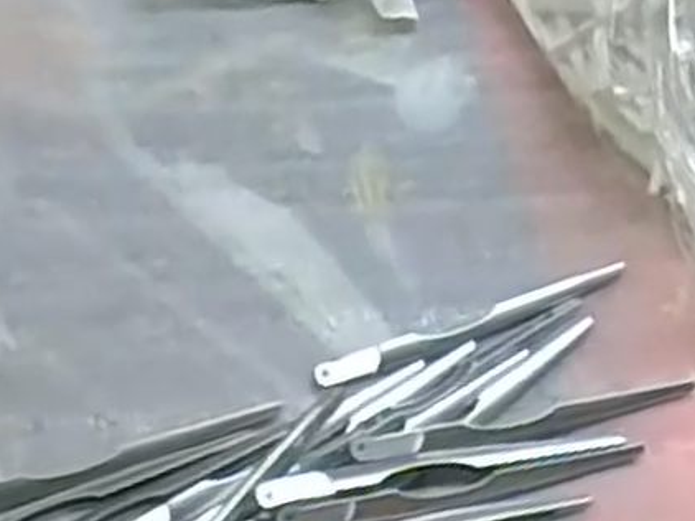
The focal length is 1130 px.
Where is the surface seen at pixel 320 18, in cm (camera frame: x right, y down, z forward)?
(-1.0, -9.0, 42.0)

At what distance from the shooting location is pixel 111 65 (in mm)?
393

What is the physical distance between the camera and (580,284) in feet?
1.15

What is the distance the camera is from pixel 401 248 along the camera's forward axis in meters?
0.36

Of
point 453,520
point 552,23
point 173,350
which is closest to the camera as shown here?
point 453,520

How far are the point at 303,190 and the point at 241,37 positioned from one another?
0.07 meters

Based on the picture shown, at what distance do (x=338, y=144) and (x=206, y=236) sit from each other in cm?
5.9

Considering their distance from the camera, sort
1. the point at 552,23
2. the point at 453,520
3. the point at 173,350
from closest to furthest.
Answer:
the point at 453,520
the point at 173,350
the point at 552,23

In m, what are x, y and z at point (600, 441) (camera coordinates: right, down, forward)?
(0.070, 0.050, 0.320)

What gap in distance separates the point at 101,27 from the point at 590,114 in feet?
0.57

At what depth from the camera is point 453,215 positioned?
370mm

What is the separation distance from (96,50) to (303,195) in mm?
93

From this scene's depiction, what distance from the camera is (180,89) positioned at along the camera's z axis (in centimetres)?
39.4

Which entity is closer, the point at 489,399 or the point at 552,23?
the point at 489,399

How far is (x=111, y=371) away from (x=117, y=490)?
0.04 meters

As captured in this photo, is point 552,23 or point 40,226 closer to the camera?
point 40,226

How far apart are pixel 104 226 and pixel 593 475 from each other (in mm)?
167

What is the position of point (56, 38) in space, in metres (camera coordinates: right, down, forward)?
(-0.102, -0.078, 0.391)

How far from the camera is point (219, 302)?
34.6 cm

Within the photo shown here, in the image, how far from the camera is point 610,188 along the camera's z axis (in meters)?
0.38

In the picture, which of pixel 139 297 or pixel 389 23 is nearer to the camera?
pixel 139 297

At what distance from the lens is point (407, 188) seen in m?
0.38

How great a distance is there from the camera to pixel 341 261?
35.7 centimetres
